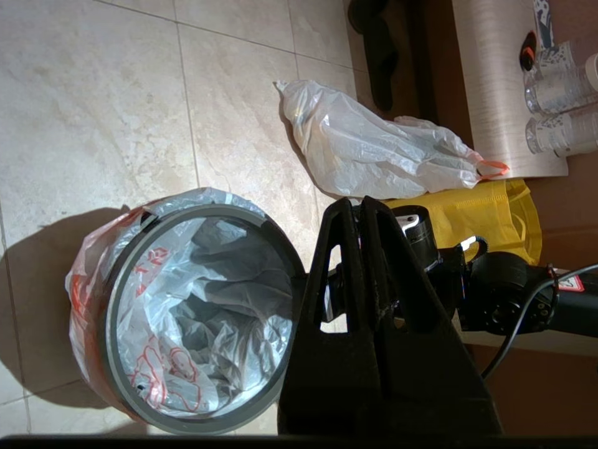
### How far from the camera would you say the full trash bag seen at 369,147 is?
87.9 centimeters.

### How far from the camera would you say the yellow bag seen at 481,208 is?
84.6 centimeters.

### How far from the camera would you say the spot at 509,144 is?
79.3 centimeters.

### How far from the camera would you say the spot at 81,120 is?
67.4 centimeters.

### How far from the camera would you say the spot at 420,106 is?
132.3 centimeters.

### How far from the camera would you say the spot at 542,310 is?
31.5 centimeters.

